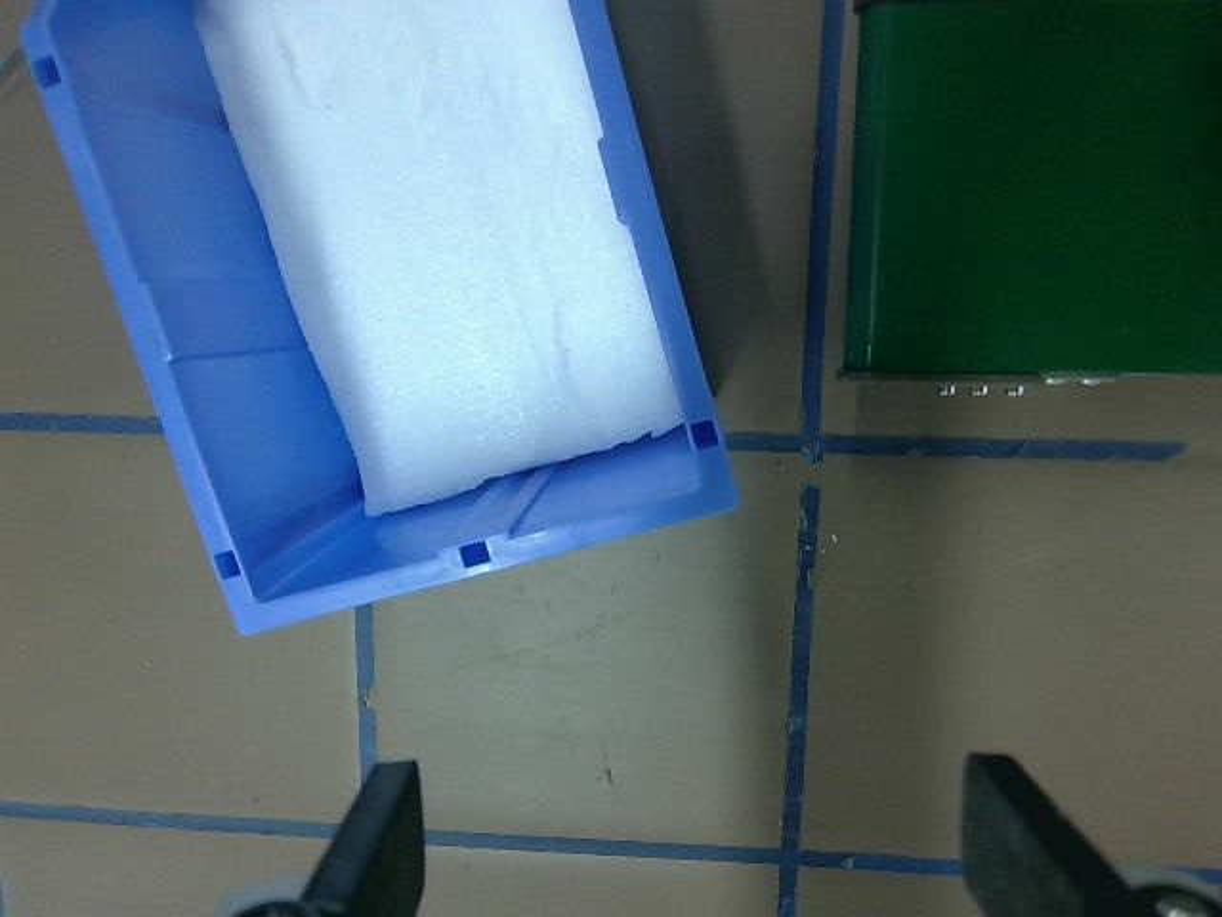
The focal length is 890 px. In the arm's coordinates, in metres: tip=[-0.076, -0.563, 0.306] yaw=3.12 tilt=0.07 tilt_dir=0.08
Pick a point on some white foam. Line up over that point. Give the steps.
White foam: at (417, 134)
Going straight down, the gripper lands at: (683, 500)
Offset right in the image ~ -0.123 m
Offset up in the image ~ 0.180 m
Image right, in the arm's axes = (cos(yaw), sin(yaw)) = (cos(3.12), sin(3.12)) = (-1.000, 0.022)
Image up, in the arm's axes = (-sin(yaw), cos(yaw)) = (-0.022, -1.000)
Move = offset right * image right + offset up * image up = -0.123 * (-1.000, 0.022) + 0.180 * (-0.022, -1.000) = (0.119, -0.183) m
New position = tip + move = (-0.076, -0.563) + (0.119, -0.183) = (0.043, -0.746) m
Length of the move = sqrt(0.119**2 + (-0.183)**2) = 0.218 m
Lined up to begin with (within 0.02 m)? 0.218 >= 0.02, so no
